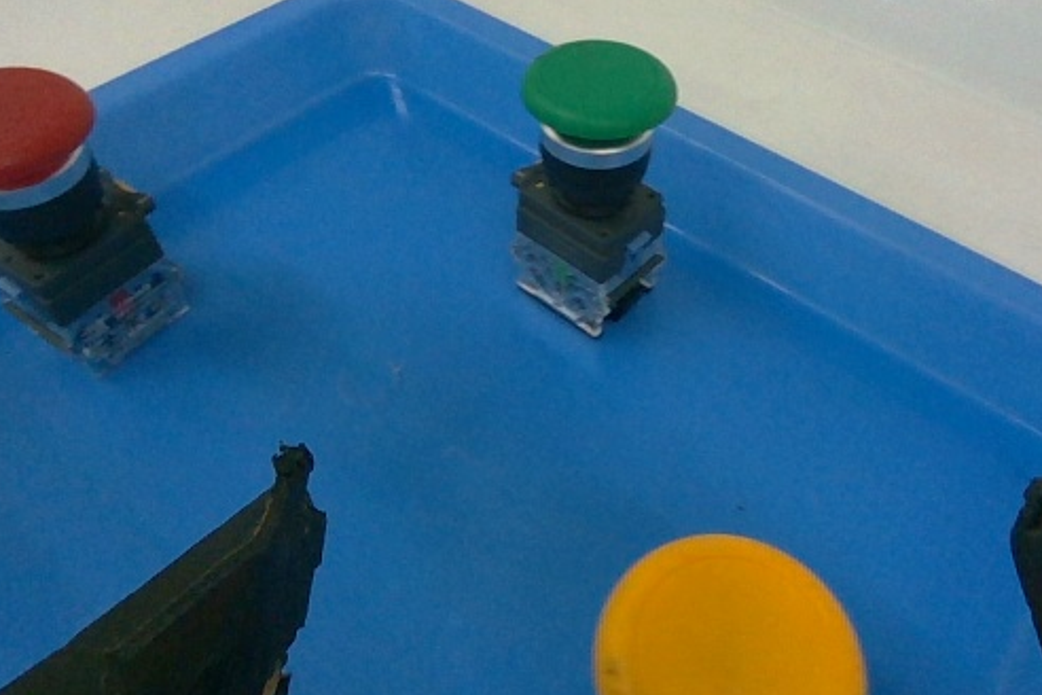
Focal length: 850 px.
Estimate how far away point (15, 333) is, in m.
0.239
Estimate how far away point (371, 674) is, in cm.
18.3
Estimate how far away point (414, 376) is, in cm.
23.7
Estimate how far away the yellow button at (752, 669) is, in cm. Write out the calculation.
Physical size: about 3.8 cm
Edges: (596, 669), (865, 669)
Size in the image = 865 - 596 = 269 px
Distance from the camera = focal length * physical size / size in the image = 850 * 3.8 / 269 = 12.0 cm
